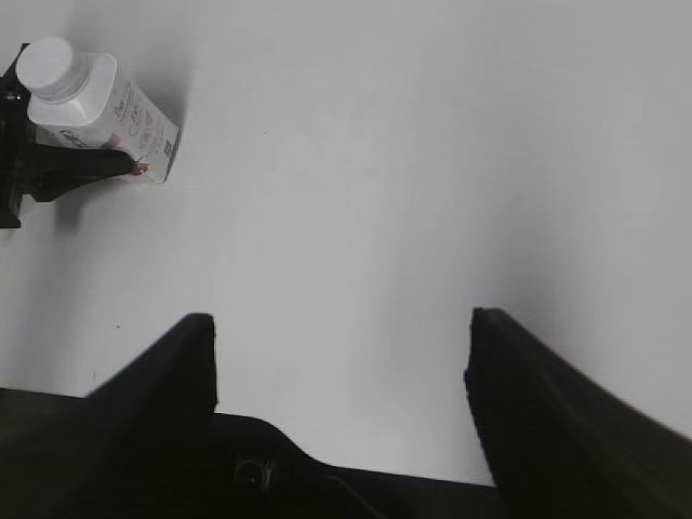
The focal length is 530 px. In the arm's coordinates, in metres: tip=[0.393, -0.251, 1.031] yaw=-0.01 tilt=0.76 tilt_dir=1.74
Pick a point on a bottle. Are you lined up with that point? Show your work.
Bottle: at (104, 107)
Spot straight below the gripper: (400, 394)
Error right in the picture ~ -0.186 m
Error up in the picture ~ 0.186 m
Picture right, in the arm's axes = (cos(yaw), sin(yaw)) = (cos(-0.01), sin(-0.01)) = (1.000, -0.010)
Picture up, in the arm's axes = (-sin(yaw), cos(yaw)) = (0.010, 1.000)
Move = error right * picture right + error up * picture up = -0.186 * (1.000, -0.010) + 0.186 * (0.010, 1.000) = (-0.184, 0.188) m
Goal = tip + move = (0.393, -0.251) + (-0.184, 0.188) = (0.209, -0.063) m
Length of the move = sqrt((-0.184)**2 + 0.188**2) = 0.263 m
Lined up (within 0.02 m)? 0.263 >= 0.02, so no
